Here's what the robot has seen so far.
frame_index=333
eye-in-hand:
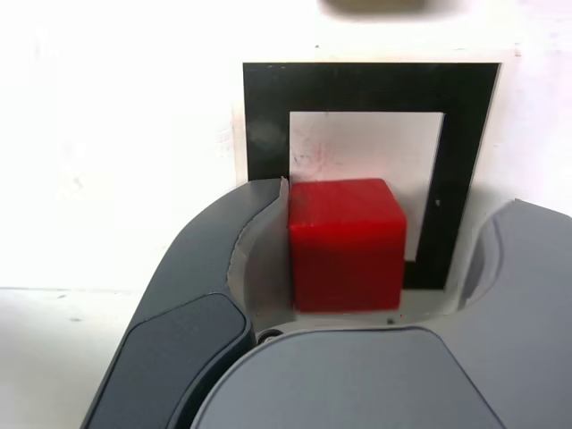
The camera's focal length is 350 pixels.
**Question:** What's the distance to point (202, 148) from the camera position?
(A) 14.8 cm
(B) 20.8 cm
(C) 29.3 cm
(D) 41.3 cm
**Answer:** (A)

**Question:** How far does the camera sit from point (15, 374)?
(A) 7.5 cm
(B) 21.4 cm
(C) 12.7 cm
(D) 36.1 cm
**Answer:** (B)

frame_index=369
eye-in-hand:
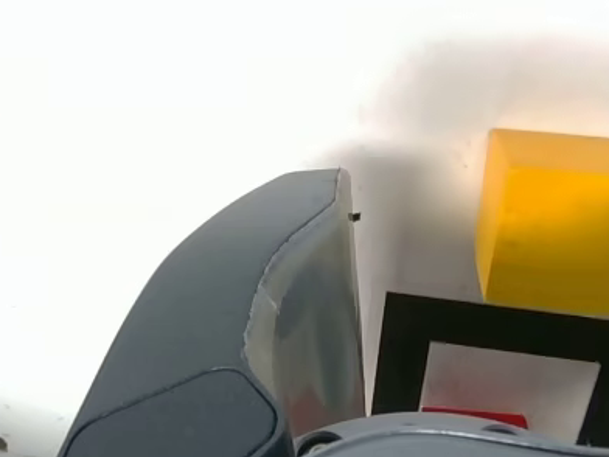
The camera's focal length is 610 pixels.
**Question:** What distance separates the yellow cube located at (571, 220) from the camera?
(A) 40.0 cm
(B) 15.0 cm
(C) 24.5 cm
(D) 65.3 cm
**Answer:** (B)

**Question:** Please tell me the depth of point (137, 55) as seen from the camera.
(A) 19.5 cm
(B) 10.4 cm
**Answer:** (A)

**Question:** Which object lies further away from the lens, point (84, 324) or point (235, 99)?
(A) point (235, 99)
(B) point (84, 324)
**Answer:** (B)

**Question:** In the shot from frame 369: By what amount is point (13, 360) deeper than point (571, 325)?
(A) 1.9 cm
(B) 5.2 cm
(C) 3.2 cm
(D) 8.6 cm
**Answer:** (B)

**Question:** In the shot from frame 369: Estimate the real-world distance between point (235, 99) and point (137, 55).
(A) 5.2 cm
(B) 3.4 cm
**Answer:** (B)

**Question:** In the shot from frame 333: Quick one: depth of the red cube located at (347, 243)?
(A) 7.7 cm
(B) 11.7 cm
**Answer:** (B)

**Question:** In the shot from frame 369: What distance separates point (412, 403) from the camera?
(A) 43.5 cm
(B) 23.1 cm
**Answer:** (B)

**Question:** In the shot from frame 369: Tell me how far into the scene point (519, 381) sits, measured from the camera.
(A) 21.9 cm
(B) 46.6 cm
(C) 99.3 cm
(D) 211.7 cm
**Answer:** (A)

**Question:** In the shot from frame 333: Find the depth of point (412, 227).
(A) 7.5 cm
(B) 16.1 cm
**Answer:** (B)

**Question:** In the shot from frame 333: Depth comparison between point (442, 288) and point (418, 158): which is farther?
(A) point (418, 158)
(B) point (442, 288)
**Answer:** (B)

